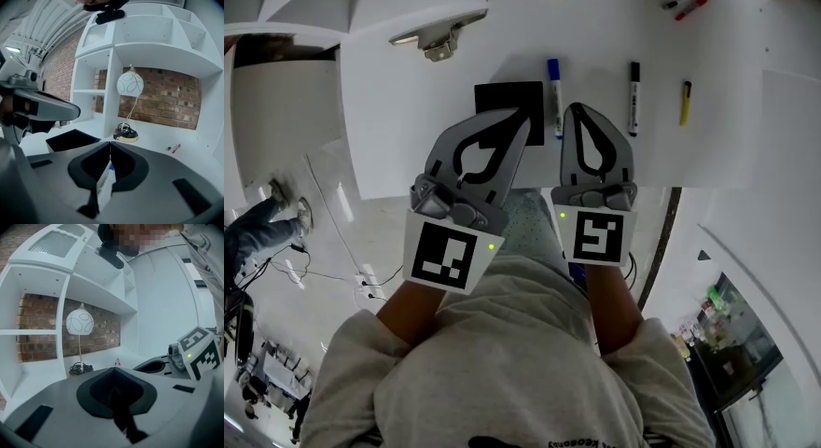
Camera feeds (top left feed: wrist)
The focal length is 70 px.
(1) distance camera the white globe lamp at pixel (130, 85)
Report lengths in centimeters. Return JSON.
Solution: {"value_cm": 25.7}
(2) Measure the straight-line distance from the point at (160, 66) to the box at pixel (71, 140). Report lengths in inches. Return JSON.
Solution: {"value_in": 25.2}
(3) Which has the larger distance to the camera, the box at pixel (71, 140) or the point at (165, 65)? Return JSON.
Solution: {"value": "point at (165, 65)"}
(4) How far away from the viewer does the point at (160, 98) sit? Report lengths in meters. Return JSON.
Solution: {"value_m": 0.462}
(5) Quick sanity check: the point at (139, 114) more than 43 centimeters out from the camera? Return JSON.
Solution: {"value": true}
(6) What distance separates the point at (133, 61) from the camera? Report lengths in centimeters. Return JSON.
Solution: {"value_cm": 37.2}
